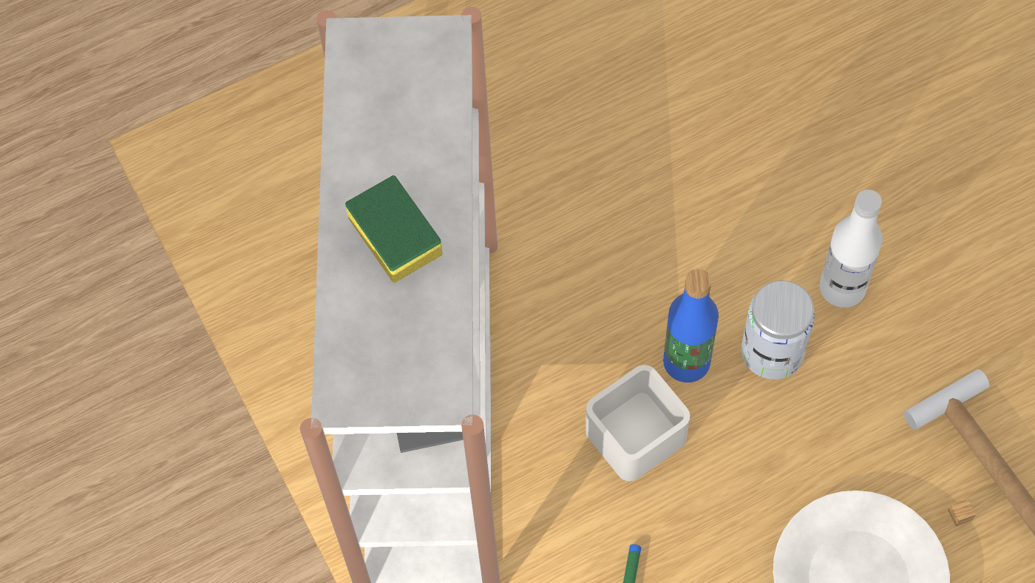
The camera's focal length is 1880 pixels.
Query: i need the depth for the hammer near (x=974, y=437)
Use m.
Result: The hammer near (x=974, y=437) sits about 2.30m away.
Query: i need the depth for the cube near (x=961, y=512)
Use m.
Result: The cube near (x=961, y=512) sits about 2.26m away.
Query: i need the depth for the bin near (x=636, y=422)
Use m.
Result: The bin near (x=636, y=422) sits about 2.34m away.
